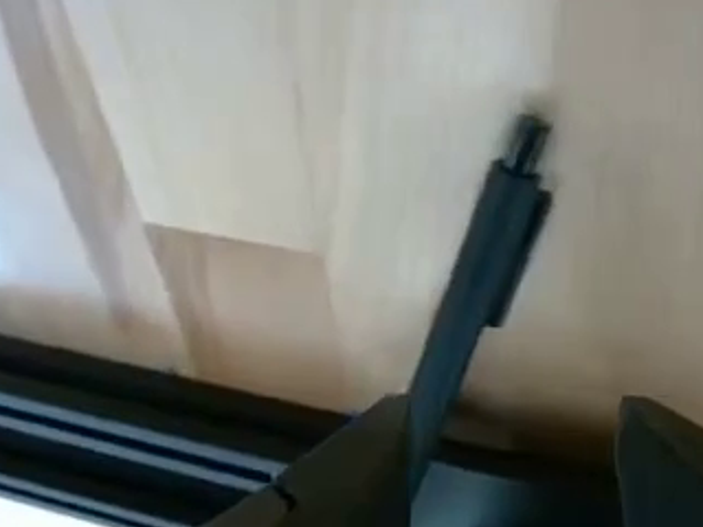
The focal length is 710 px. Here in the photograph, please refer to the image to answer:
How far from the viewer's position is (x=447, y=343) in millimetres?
149

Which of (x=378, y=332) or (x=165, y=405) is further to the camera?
(x=165, y=405)

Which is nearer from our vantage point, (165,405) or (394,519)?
(394,519)

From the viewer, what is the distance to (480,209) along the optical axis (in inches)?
5.28

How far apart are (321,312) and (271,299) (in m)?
0.013

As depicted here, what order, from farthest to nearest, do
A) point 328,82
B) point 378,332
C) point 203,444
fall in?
1. point 203,444
2. point 378,332
3. point 328,82

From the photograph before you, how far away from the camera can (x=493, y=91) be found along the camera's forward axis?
122 millimetres

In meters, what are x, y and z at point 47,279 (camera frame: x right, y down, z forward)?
(-0.083, 0.005, 0.209)

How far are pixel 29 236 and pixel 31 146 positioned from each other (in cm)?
3.2

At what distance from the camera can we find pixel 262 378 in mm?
204

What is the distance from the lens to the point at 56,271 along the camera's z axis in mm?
205

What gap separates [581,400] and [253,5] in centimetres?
11.0

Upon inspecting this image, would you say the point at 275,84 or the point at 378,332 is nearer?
the point at 275,84

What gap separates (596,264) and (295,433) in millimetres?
102

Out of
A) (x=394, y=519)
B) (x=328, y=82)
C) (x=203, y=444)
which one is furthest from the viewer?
(x=203, y=444)

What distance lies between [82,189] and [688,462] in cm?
15.0

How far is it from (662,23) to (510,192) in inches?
1.50

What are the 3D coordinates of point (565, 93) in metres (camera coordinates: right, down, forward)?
(0.036, -0.028, 0.117)

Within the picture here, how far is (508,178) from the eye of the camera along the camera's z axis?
0.418 ft

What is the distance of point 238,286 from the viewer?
18.1 cm

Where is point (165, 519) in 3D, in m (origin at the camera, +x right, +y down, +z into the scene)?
(-0.061, 0.086, 0.243)

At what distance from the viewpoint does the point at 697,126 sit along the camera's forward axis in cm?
11.1

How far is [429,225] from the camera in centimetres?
14.6
